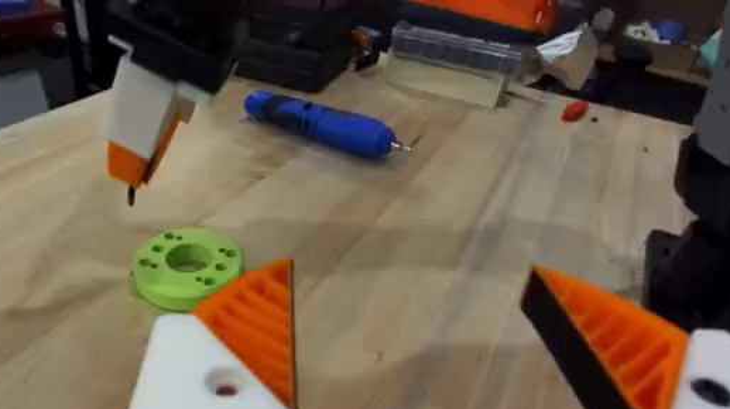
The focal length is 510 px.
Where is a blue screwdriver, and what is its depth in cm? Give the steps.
Location: (346, 131)
Opposite edges: (244, 102), (408, 149)
Size in pixels = sqrt((408 - 244)**2 + (149 - 102)**2) = 171 px
True size ~ 22.3 cm
Depth = focal length * true size / size in pixels = 510 * 22.3 / 171 = 66.5 cm
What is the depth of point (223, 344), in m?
0.162
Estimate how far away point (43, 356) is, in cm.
35.7
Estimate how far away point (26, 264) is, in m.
0.431
